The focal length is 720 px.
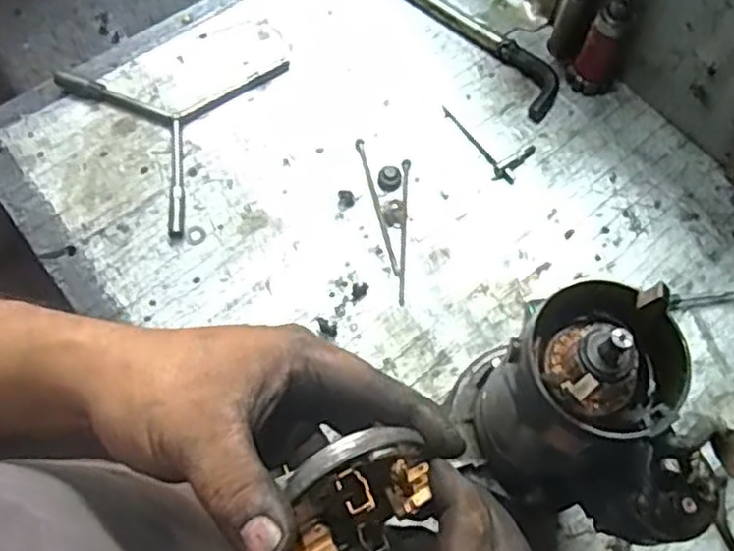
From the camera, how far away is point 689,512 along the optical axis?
343 millimetres

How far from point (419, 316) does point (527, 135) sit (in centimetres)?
23.1

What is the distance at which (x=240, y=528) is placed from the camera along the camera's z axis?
27.6 centimetres

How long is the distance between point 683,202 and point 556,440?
44.8cm

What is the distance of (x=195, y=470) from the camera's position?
0.287m

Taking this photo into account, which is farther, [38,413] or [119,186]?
[119,186]

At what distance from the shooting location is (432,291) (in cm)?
65.3

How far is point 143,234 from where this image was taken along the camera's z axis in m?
0.664

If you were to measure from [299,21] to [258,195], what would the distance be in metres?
0.223

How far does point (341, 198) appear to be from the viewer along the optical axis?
0.681 meters

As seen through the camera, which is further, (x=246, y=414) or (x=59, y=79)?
(x=59, y=79)

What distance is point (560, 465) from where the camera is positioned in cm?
39.5

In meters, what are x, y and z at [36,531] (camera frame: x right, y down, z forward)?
(-0.127, 0.097, 0.290)

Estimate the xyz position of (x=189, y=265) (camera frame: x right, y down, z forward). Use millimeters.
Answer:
(-161, -11, 657)

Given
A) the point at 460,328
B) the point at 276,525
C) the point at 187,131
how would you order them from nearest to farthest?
the point at 276,525, the point at 460,328, the point at 187,131

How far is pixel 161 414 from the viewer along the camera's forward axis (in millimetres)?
299

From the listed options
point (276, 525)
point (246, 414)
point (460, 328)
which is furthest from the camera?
point (460, 328)

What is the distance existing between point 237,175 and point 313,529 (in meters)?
0.449

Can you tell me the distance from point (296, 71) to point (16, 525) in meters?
0.563

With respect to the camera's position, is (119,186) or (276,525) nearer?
(276,525)

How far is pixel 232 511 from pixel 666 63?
0.628 meters

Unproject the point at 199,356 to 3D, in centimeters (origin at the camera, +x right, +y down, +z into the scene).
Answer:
(-7.2, 3.4, 31.6)

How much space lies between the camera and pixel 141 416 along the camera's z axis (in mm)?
302
